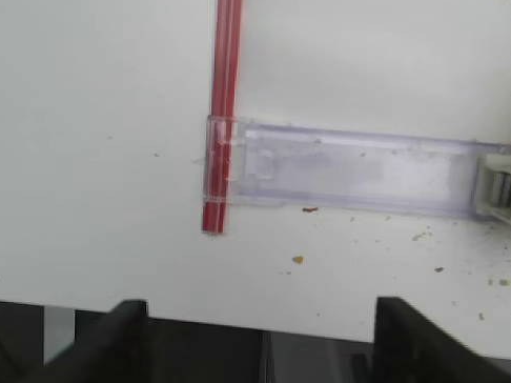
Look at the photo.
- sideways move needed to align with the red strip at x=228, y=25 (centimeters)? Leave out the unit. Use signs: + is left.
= 1.2
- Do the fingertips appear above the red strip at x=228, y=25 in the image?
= no
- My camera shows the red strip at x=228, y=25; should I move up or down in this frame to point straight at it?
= up
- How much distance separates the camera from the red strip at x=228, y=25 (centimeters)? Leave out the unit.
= 22.1
